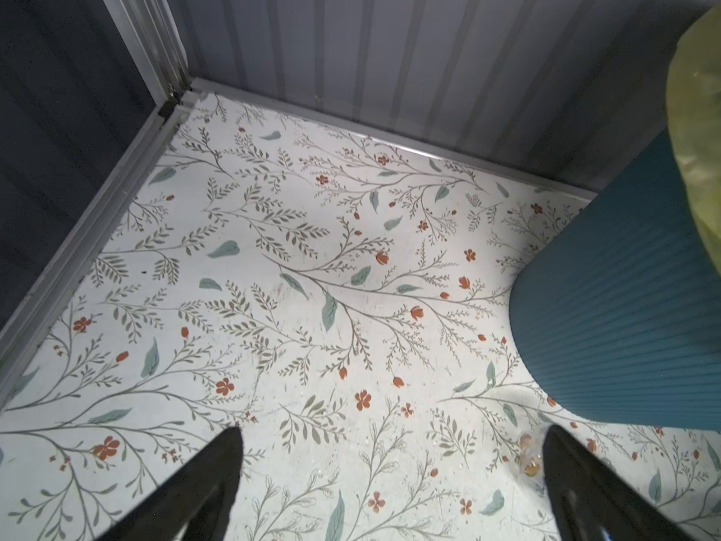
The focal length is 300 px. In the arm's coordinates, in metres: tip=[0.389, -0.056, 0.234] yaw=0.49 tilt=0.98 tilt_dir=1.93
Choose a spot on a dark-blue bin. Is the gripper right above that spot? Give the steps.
Dark-blue bin: pixel (636, 304)
Going straight down, the gripper lands at: (344, 450)
Offset right in the image ≈ 0.183 m
Offset up in the image ≈ 0.078 m
Image right, in the arm's axes = (cos(yaw), sin(yaw)) = (cos(0.49), sin(0.49)) = (0.882, 0.471)
Image up, in the arm's axes = (-sin(yaw), cos(yaw)) = (-0.471, 0.882)
Move = offset right × image right + offset up × image up = 0.183 × (0.882, 0.471) + 0.078 × (-0.471, 0.882) = (0.125, 0.155) m
Goal = tip + move = (0.389, -0.056) + (0.125, 0.155) = (0.514, 0.099) m
Distance to move = √(0.125² + 0.155²) = 0.199 m
Lined up (within 0.02 m)? 0.199 ≥ 0.02, so no
